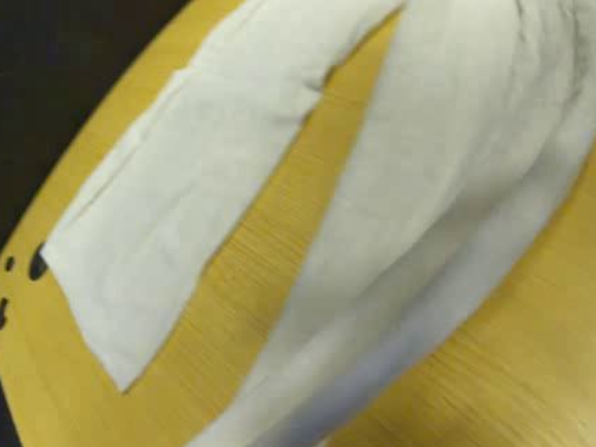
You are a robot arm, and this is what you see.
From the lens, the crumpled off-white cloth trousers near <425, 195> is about 10.1 inches away.
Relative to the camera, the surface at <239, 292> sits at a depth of 11.5 inches.
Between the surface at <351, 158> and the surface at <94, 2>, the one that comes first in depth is the surface at <351, 158>.
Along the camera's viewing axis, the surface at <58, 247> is 16.7 inches out.
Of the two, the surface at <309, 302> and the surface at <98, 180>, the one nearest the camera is the surface at <309, 302>.
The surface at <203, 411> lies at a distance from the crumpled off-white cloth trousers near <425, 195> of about 8.1 inches.
